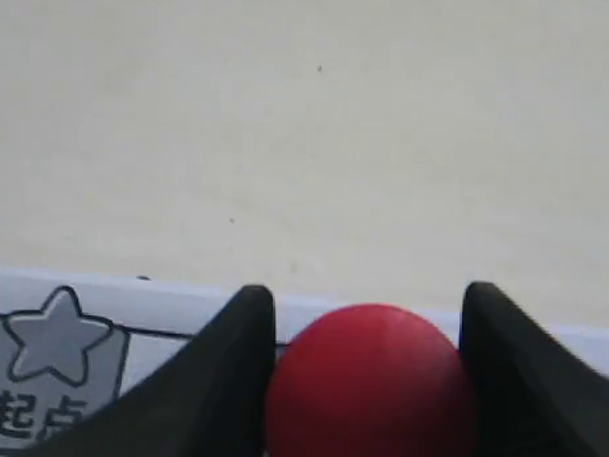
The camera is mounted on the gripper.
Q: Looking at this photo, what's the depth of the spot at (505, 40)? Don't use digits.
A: Twelve inches
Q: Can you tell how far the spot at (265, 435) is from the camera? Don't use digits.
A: Four inches
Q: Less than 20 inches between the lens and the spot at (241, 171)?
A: Yes
